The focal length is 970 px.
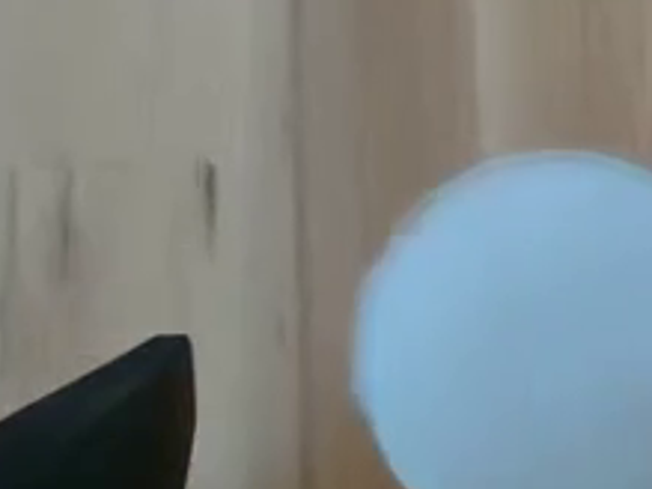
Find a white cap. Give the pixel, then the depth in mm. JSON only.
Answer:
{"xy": [561, 359], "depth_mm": 103}

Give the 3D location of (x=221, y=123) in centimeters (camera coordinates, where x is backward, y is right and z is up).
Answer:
(-18.3, -1.9, 2.3)

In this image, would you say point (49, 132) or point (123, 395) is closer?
point (123, 395)

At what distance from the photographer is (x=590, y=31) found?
179 mm

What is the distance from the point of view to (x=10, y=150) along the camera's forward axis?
186 millimetres

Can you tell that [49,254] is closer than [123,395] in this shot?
No

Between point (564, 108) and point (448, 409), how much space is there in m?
0.091

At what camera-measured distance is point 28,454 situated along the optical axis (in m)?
0.077

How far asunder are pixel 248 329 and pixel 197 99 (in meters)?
0.045

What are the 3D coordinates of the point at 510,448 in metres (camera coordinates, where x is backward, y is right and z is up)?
(-0.102, 0.020, -0.022)

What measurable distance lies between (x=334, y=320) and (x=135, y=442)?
0.087 meters

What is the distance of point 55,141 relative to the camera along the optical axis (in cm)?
18.6

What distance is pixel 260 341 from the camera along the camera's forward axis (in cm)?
17.4

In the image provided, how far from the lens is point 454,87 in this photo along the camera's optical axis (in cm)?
18.0

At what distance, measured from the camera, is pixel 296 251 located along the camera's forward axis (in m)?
0.177

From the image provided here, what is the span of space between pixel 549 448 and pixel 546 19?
104 millimetres

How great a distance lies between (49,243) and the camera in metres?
0.182
